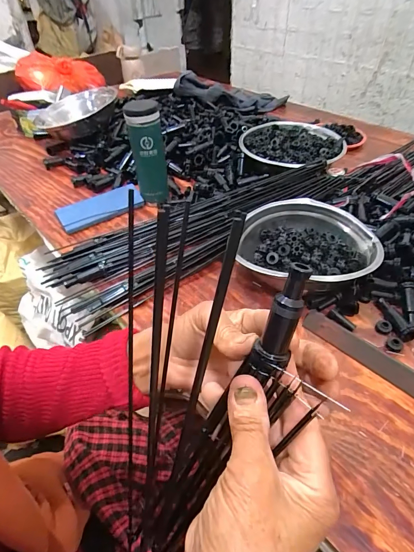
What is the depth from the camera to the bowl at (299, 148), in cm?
74.4
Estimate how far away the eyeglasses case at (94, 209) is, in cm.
65.8
